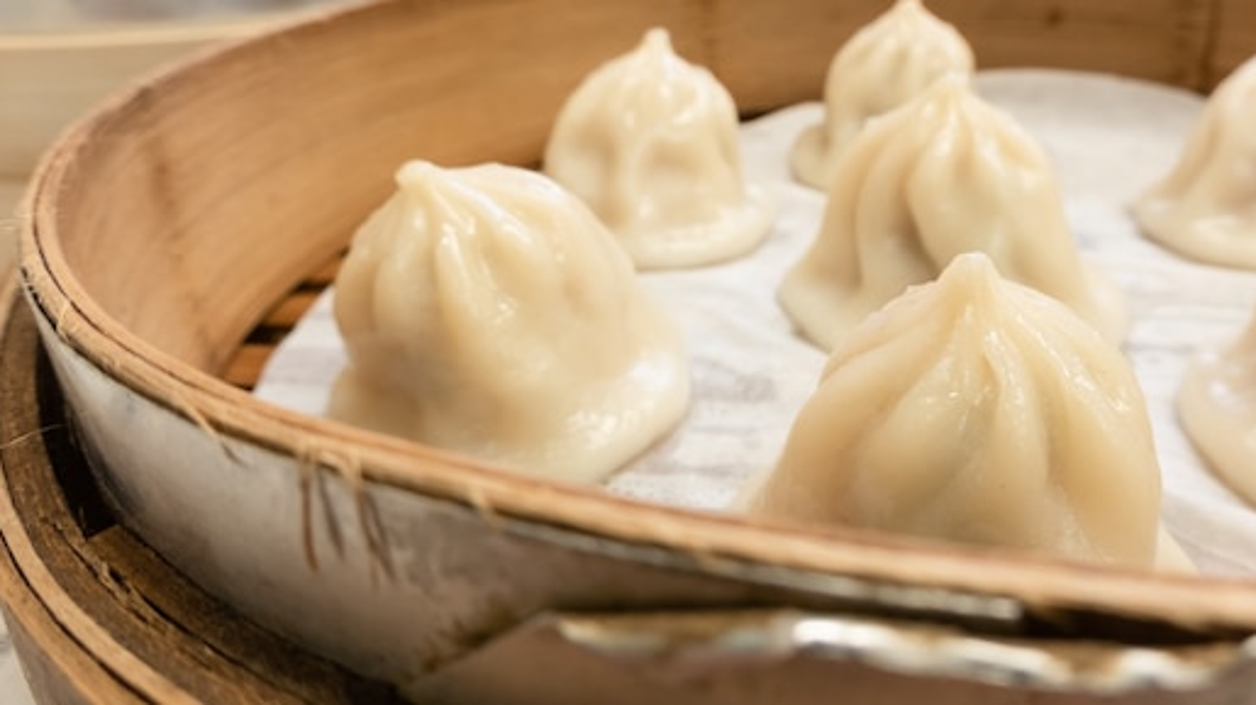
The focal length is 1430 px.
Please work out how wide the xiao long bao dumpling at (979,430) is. 4.6 cm
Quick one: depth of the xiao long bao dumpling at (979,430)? 18.3 cm
